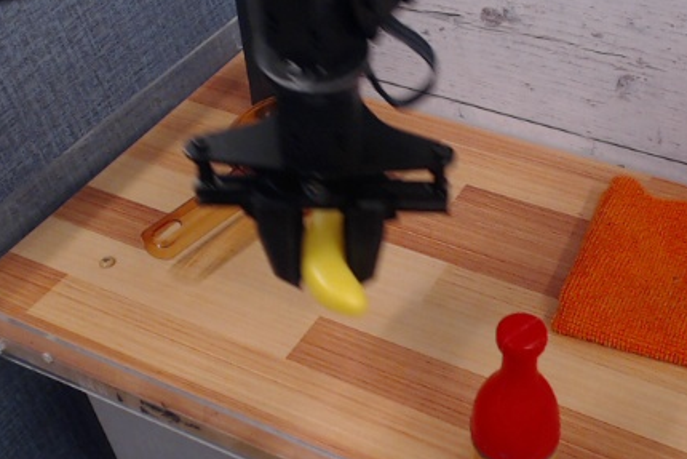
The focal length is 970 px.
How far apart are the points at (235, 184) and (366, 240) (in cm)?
5.6
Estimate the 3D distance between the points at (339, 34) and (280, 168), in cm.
6.7
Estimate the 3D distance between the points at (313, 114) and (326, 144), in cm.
1.5
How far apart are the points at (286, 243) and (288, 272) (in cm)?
1.9
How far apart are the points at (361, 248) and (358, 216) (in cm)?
1.9
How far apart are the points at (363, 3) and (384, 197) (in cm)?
8.8
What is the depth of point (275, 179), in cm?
38.1
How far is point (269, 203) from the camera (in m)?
0.379
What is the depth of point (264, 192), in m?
0.379
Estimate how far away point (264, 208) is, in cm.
38.1
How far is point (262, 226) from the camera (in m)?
0.388
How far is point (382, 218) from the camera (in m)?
0.387
